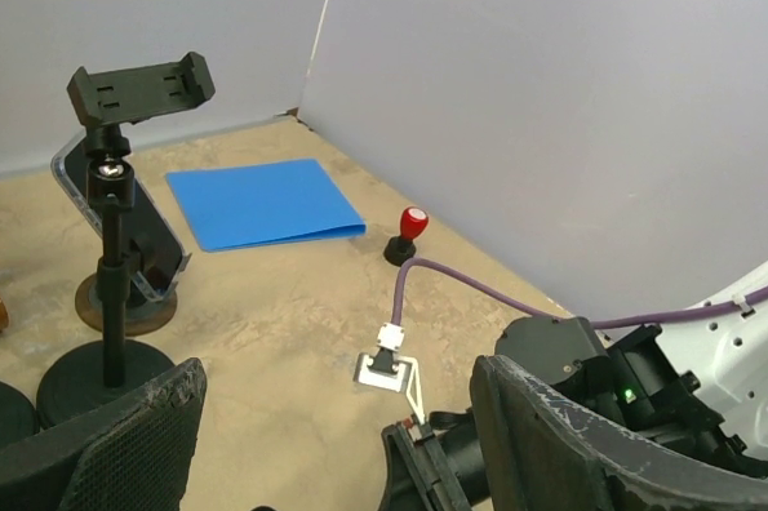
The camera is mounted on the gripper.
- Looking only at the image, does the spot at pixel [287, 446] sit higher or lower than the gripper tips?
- Lower
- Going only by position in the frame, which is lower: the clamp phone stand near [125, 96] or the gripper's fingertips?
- The gripper's fingertips
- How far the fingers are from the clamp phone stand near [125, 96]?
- Around 23.6 cm
